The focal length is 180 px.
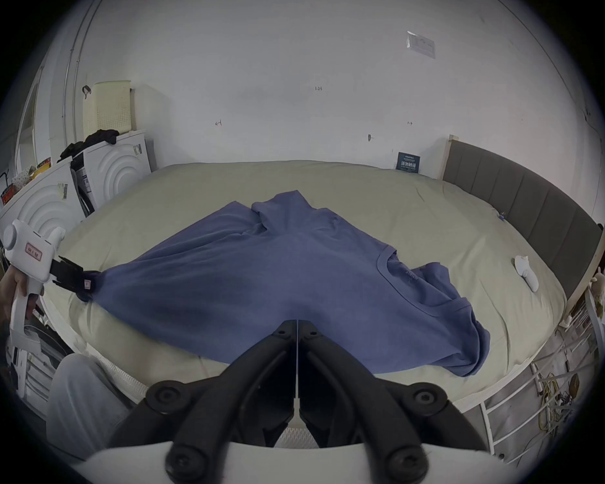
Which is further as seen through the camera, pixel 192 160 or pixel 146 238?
pixel 192 160

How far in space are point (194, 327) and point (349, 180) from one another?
725 millimetres

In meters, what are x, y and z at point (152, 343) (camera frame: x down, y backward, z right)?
(0.138, -0.168, -0.202)

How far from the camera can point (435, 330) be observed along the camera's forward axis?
0.631 feet

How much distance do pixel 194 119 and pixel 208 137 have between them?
0.593 feet

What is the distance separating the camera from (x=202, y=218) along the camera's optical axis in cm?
42.5

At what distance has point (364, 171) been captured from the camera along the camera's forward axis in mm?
896

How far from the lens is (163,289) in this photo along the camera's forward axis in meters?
0.237

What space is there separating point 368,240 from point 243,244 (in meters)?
0.255

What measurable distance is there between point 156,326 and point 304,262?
0.252 meters

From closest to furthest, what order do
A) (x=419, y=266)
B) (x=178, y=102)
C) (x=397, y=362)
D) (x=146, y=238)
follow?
(x=397, y=362)
(x=419, y=266)
(x=146, y=238)
(x=178, y=102)

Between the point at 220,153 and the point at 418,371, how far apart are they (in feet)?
4.592

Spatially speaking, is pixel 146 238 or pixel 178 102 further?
pixel 178 102

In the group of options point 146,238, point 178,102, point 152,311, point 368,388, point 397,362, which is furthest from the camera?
point 178,102

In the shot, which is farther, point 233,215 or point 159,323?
point 233,215

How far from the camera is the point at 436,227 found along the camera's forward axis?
1.445ft

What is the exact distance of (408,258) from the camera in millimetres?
338

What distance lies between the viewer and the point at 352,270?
0.291 m

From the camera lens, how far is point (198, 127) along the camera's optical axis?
98.0 centimetres

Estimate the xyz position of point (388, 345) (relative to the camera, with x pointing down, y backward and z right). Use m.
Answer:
(0.126, -0.186, 0.104)

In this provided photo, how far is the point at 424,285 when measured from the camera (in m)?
0.240

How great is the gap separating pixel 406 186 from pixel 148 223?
989mm

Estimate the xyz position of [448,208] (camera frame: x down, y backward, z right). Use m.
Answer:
(-0.130, -0.560, 0.566)
